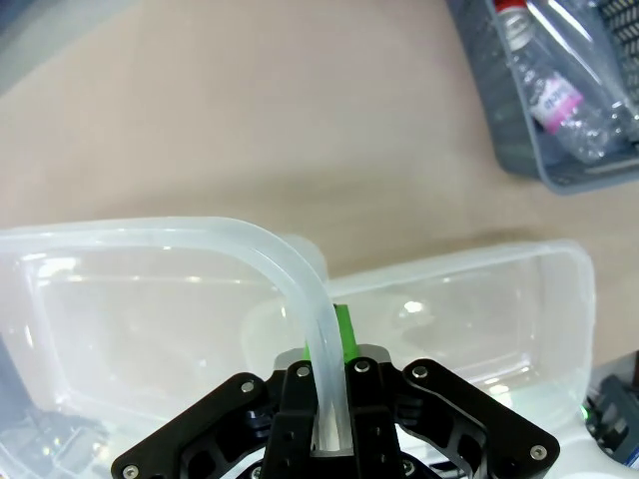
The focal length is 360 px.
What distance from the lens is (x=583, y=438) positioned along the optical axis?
1.156 feet

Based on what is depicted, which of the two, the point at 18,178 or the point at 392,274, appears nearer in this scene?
the point at 392,274

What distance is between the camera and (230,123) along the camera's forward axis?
0.363 m

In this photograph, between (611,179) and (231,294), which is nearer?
(611,179)

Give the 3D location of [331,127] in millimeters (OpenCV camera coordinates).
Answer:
(12, -120, 350)

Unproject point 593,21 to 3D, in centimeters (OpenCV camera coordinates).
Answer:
(31.7, -26.1, 26.8)

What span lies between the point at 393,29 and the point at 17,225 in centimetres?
61.2

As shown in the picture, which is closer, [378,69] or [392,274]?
[378,69]

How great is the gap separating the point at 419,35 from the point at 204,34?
9.23 inches

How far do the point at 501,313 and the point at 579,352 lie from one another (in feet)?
0.458

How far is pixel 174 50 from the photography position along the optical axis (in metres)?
0.352

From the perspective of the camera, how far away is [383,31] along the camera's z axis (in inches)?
12.56

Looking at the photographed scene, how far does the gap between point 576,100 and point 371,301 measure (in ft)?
0.988

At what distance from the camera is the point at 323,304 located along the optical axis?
120 millimetres

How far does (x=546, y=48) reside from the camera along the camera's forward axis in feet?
0.954

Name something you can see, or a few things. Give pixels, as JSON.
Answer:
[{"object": "clear bottle", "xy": [554, 96]}]

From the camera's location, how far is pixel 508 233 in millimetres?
348

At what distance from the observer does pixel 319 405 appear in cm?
9.9
